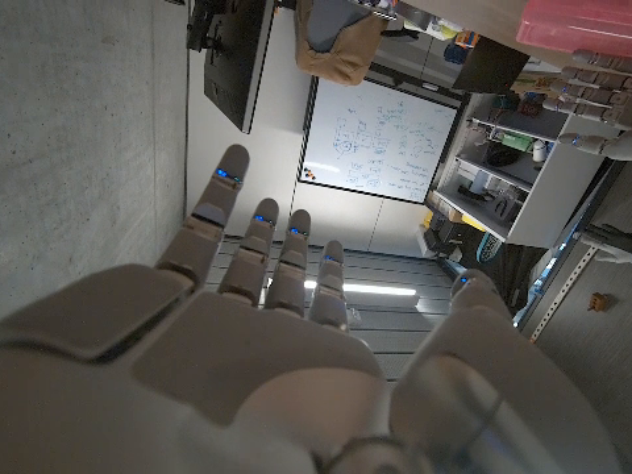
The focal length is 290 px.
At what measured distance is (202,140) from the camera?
2.438 meters

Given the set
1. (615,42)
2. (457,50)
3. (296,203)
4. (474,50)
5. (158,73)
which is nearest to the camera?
(615,42)

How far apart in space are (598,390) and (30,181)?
2814mm

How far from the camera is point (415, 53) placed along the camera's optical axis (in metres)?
2.257

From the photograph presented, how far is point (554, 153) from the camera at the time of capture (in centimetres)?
167.2

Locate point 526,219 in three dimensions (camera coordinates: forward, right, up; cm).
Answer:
(184.9, 141.4, 11.0)

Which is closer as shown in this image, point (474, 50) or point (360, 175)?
point (474, 50)

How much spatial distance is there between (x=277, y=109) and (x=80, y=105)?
5.331 ft

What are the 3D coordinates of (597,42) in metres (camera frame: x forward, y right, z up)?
(0.388, 0.400, 0.255)

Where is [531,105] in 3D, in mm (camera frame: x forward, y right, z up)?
(2163, 1684, 944)

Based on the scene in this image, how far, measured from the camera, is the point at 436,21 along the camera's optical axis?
102.7cm

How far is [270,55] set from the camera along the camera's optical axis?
2.240m

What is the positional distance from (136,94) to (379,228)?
87.36 inches

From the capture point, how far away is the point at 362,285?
232.9cm

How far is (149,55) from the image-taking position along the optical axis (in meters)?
1.454

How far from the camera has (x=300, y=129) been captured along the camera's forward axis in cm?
247.6

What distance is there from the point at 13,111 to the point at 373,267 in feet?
8.365

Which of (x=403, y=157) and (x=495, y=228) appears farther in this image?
(x=403, y=157)

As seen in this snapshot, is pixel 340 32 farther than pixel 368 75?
No

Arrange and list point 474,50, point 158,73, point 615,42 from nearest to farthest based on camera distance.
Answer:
point 615,42 < point 474,50 < point 158,73

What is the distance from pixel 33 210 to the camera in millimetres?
777

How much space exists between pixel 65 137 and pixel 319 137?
1.593 meters

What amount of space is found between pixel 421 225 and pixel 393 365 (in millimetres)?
1563
